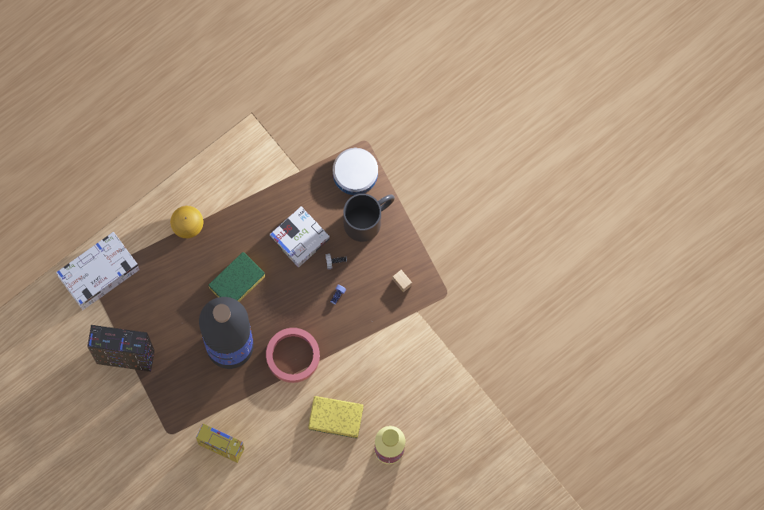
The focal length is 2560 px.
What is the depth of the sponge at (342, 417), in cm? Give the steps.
Physical size ≈ 9.1 cm
Endpoints: (311, 412), (360, 421)
Size in pixels = √((360 - 311)² + (421 - 412)²) = 50 px
Depth = focal length × physical size / size in pixels = 2560 × 9.1 / 50 = 465.9 cm
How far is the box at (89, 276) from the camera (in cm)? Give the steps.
Physical size ≈ 13.0 cm
Endpoints: (69, 291), (127, 250)
Size in pixels = √((127 - 69)² + (291 - 250)²) = 71 px
Depth = focal length × physical size / size in pixels = 2560 × 13.0 / 71 = 468.7 cm
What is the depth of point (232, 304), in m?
4.514
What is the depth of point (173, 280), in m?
4.784
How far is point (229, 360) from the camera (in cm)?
466.6
